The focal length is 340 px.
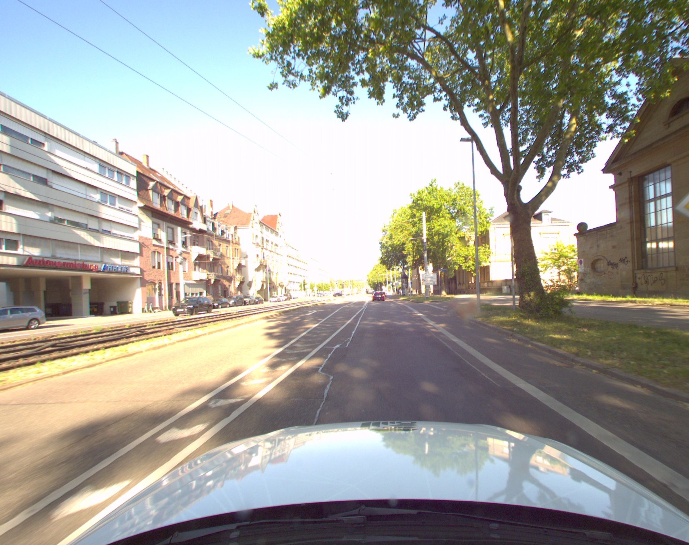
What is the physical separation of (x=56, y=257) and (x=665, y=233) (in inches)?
1676

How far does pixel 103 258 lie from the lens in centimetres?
3580

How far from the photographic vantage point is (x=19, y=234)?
92.3 ft

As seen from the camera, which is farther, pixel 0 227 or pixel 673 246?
pixel 0 227

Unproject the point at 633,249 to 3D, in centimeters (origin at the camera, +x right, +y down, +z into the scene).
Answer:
(1673, -133, 1801)

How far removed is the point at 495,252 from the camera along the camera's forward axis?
152 ft

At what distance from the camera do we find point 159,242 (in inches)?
1746

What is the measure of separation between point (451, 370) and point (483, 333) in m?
5.63

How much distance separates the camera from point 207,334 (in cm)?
1274

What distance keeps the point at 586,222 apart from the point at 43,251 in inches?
1619

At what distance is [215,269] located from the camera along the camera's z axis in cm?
5841

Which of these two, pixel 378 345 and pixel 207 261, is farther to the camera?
pixel 207 261

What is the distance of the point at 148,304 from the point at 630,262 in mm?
43677

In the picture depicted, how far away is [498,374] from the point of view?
19.4ft

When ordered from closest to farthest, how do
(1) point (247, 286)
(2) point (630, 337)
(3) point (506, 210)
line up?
(2) point (630, 337) → (3) point (506, 210) → (1) point (247, 286)

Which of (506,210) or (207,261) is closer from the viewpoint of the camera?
(506,210)

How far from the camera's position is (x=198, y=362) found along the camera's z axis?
25.6 ft

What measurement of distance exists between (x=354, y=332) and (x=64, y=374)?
7766 mm

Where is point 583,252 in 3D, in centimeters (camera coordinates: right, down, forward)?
(1725, -146, 2279)

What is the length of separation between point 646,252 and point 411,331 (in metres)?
16.2

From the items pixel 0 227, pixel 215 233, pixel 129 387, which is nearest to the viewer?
pixel 129 387

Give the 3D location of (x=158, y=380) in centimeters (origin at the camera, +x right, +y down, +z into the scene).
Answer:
(-323, 190, 640)

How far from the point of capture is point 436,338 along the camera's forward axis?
1024cm
